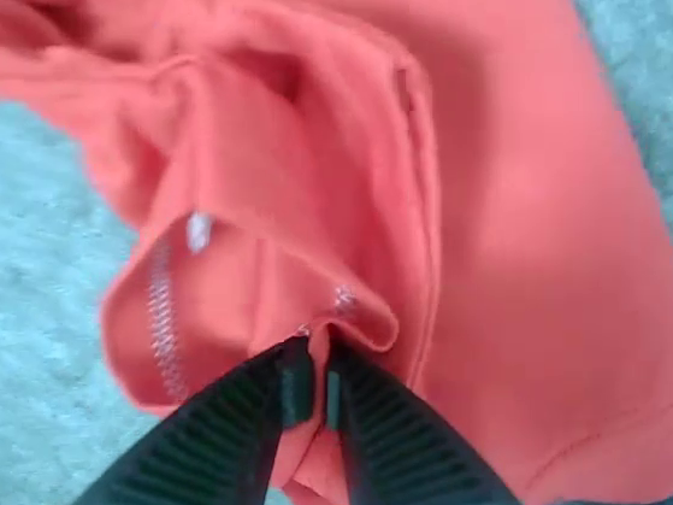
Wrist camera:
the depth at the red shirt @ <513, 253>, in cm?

approximately 12.9 cm

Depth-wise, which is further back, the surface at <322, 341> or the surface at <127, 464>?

the surface at <322, 341>

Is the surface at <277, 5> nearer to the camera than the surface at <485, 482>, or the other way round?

the surface at <485, 482>

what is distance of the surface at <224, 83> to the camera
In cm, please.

approximately 11.0 cm

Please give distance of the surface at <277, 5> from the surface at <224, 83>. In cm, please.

approximately 1.8 cm

